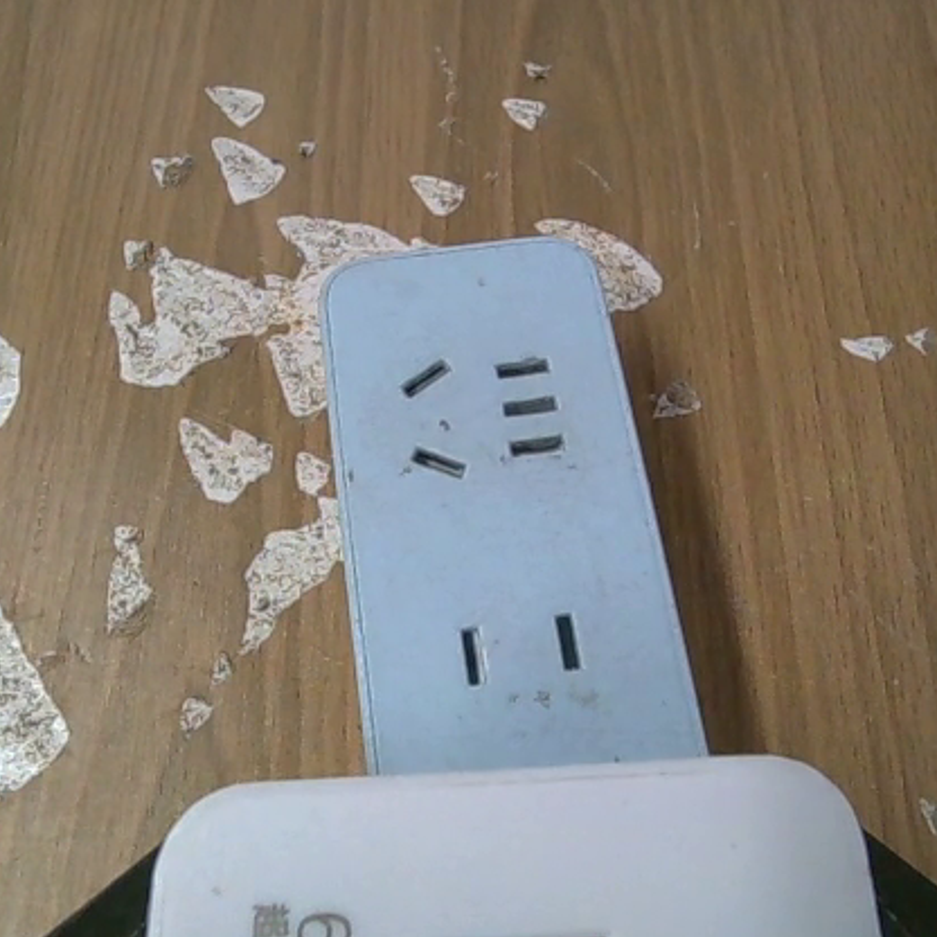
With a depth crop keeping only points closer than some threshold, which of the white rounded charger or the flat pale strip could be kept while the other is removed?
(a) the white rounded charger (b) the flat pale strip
a
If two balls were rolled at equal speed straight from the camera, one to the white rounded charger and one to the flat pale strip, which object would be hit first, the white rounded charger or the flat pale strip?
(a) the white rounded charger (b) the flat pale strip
a
